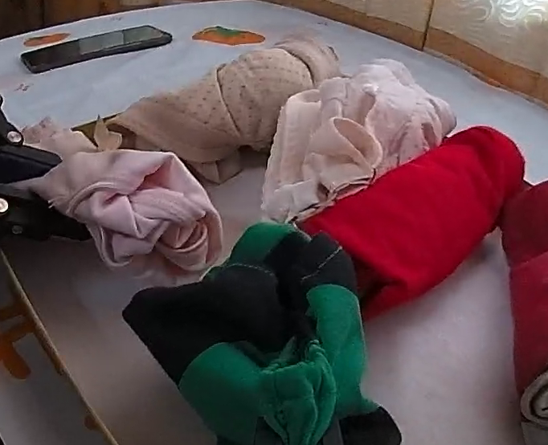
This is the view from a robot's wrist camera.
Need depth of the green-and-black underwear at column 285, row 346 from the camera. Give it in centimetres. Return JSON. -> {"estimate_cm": 12}
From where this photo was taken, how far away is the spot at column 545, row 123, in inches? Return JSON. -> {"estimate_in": 18}
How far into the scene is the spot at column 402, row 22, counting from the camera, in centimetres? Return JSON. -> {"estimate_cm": 60}
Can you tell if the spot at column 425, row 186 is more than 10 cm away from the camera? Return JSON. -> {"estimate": true}
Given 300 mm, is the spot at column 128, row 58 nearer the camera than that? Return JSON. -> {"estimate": false}
